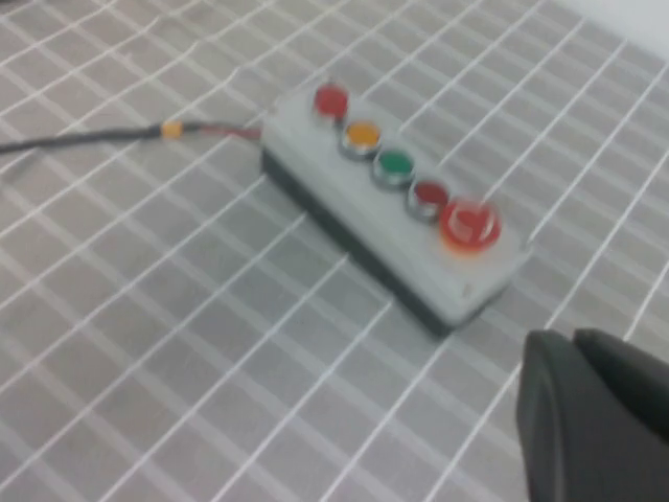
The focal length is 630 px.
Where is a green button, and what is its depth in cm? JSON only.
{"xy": [395, 162], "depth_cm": 42.7}
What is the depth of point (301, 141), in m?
0.446
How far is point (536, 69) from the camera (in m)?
0.618
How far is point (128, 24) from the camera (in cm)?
59.2
